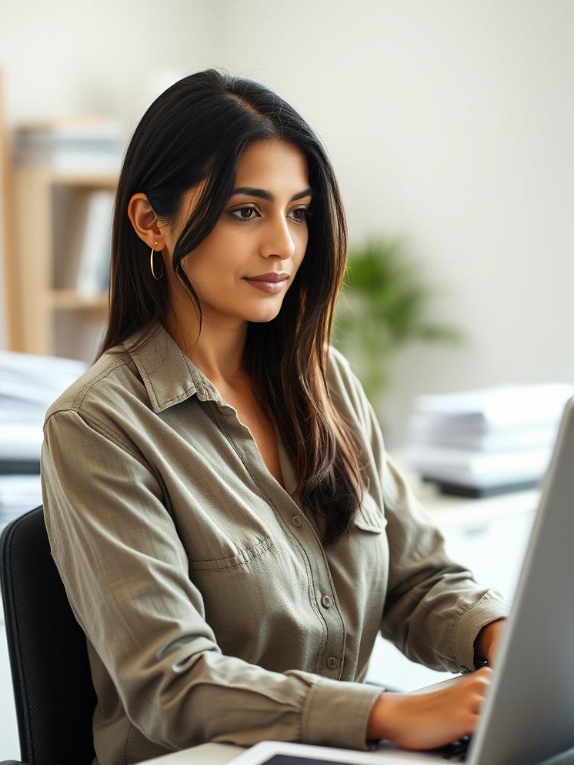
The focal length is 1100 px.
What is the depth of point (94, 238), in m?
3.850
